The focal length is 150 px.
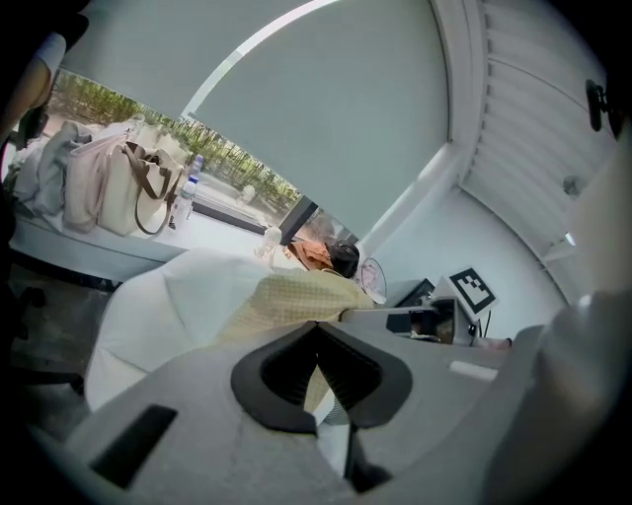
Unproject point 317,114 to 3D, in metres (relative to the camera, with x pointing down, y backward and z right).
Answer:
(-0.632, -0.568, 0.006)

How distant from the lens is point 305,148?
66.7cm

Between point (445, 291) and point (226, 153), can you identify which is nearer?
point (445, 291)

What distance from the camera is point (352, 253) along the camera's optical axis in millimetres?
1411

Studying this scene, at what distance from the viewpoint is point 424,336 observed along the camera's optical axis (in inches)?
4.96

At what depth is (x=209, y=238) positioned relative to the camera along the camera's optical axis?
61.3 cm

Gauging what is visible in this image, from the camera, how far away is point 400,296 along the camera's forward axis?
7.355 feet

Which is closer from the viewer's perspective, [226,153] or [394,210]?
[226,153]

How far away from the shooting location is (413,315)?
0.456 ft

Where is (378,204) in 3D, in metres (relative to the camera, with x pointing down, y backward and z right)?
(-0.443, -1.417, 0.630)

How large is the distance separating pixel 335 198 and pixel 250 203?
0.662 meters

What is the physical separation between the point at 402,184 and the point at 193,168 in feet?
6.051

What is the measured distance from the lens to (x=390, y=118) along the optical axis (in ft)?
2.477

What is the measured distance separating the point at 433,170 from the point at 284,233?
1871 mm

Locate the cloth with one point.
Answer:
[287, 302]

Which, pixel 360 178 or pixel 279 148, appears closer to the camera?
pixel 279 148

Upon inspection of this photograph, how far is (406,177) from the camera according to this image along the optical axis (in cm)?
135.8

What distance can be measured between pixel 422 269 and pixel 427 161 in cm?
164.0
